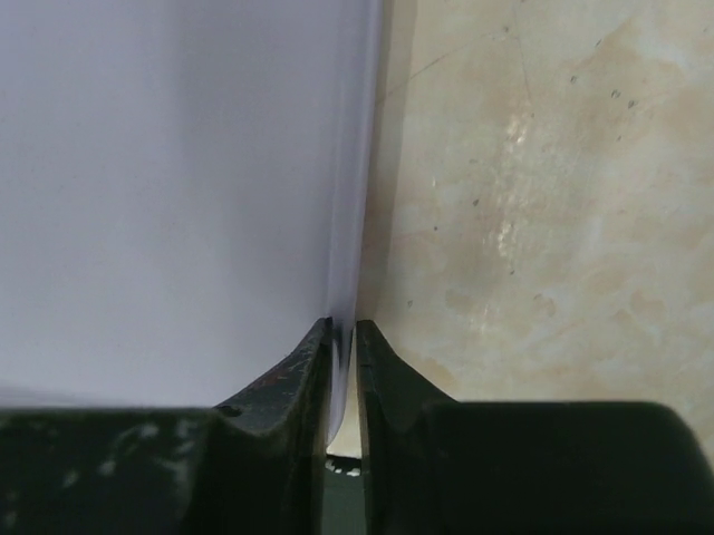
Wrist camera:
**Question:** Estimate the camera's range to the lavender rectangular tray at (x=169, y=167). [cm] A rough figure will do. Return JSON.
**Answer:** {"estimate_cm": 14}

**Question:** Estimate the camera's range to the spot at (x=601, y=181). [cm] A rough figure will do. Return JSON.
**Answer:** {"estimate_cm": 13}

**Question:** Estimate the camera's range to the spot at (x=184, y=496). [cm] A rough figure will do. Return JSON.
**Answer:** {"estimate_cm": 3}

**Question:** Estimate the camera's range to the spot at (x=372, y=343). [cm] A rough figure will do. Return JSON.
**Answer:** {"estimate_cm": 12}

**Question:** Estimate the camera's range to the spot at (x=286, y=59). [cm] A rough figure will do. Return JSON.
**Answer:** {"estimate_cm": 13}

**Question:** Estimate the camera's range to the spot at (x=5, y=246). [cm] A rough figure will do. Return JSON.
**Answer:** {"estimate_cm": 15}

